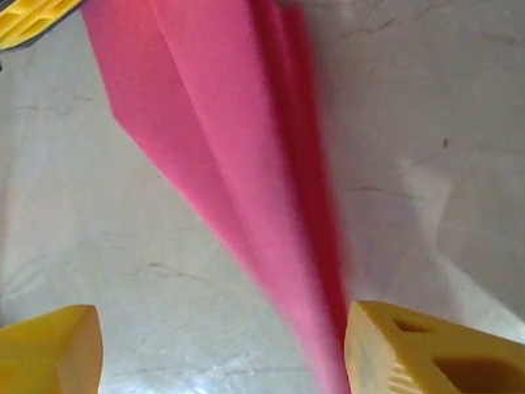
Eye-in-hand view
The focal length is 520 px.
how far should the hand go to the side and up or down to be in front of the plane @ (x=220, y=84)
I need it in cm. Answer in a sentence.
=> Pointing the fingers straight at the plane @ (x=220, y=84) calls for a shift of 0.0 cm left and 2.5 cm up.
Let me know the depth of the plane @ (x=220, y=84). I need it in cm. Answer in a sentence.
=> In camera coordinates, the plane @ (x=220, y=84) has a depth of 13.7 cm.
